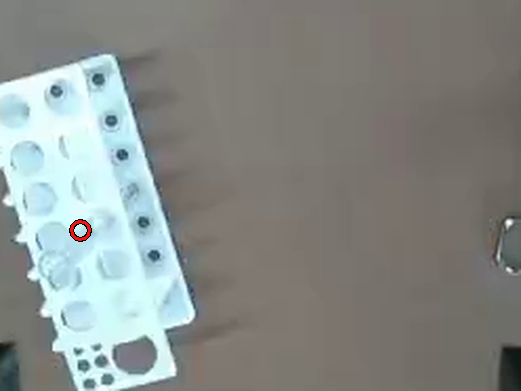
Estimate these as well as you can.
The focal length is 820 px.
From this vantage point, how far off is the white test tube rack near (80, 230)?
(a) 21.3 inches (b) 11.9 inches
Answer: (a)
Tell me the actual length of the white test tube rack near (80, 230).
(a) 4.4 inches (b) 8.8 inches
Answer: (b)
